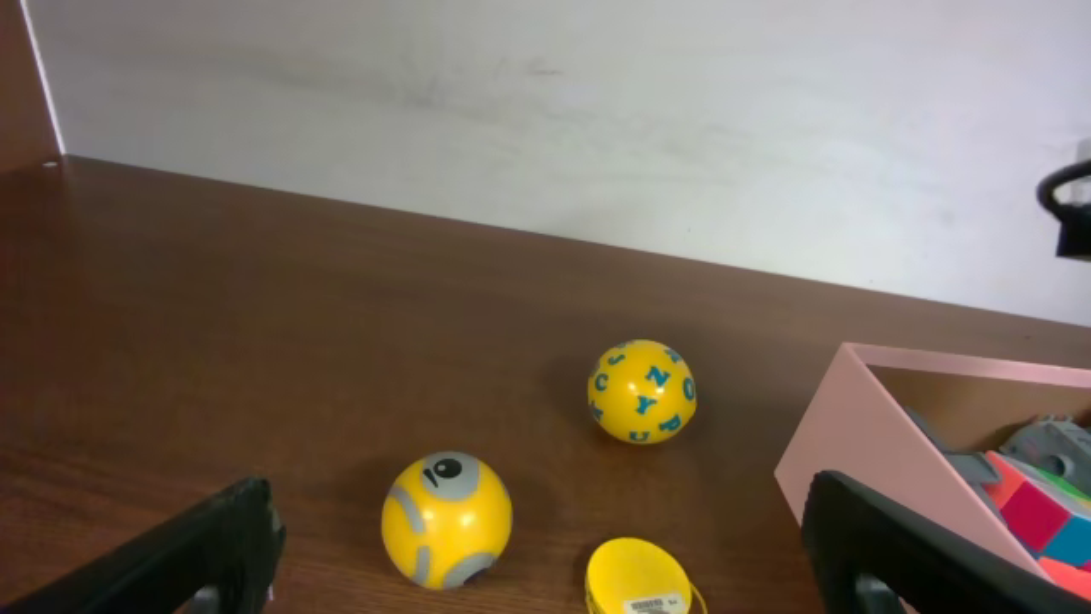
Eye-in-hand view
**After a 90-degree counterclockwise rotation of the image, is the lettered ball @ (641, 389) positioned below or above the yellow ball @ (449, 502)? Return JSON.**
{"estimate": "above"}

**A vertical line sweeps across the photo from right to left. Which does it reach last, the yellow ball @ (449, 502) or the lettered ball @ (641, 389)? Return JSON.**
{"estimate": "the yellow ball"}

